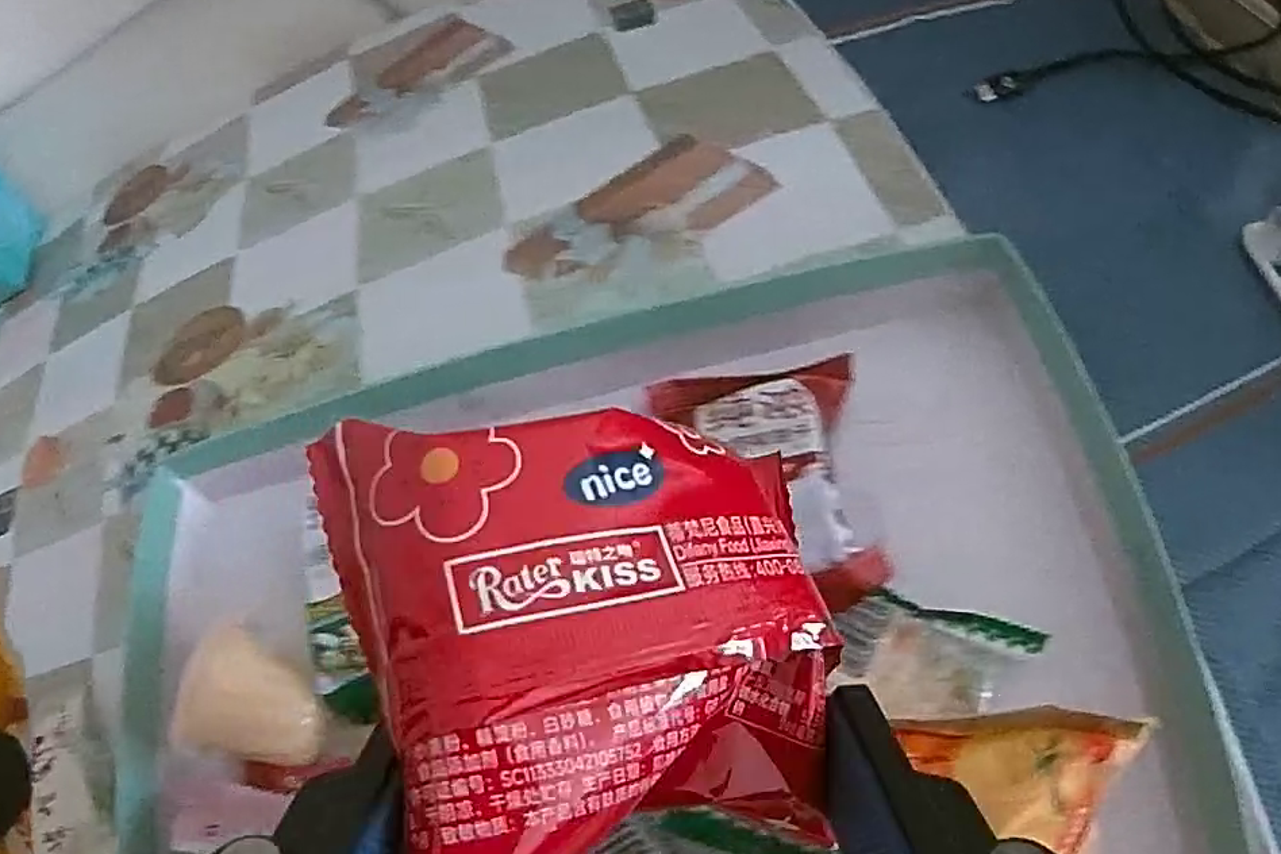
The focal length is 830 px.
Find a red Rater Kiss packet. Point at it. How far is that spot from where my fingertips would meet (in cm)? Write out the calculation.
Where the fingertips would meet: at (631, 709), depth ≈ 12.9 cm
Red Rater Kiss packet: at (591, 622), depth ≈ 9.6 cm
Forward = object depth − fingertip depth = 9.6 − 12.9 = -3.3 cm
Right of the fingertips ≈ -0.5 cm
Down from the fingertips ≈ -2.0 cm
Total distance = √(forward² + right² + down²) = √((-3.3)² + (-0.5)² + (-2.0)²) = 3.9 cm
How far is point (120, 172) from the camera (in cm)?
43.5
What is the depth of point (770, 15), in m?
0.342
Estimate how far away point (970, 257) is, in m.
0.227
